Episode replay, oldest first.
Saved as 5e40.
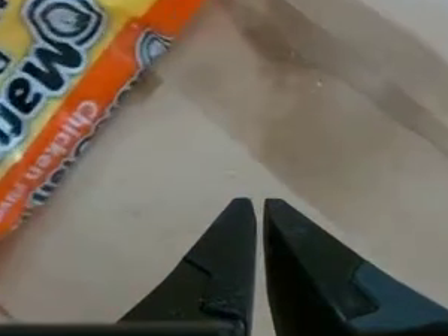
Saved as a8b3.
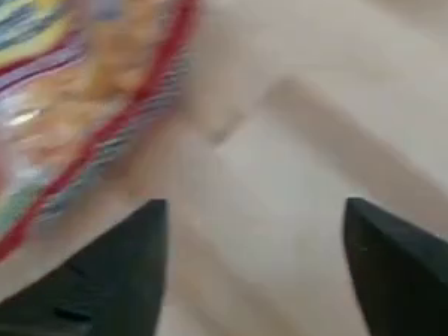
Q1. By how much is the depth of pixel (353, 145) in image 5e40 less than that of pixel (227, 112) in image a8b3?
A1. 6.3 centimeters

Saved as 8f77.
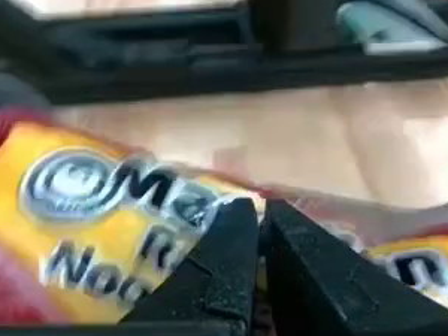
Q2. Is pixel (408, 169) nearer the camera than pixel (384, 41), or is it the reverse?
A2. pixel (408, 169)

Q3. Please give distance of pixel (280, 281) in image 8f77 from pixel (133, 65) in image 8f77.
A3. 14.5 centimeters

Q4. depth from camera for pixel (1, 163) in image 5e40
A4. 12.9 centimeters

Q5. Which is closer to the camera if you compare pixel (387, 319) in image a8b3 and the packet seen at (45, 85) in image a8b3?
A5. pixel (387, 319) in image a8b3

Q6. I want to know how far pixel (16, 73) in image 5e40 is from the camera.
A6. 12.8 centimeters

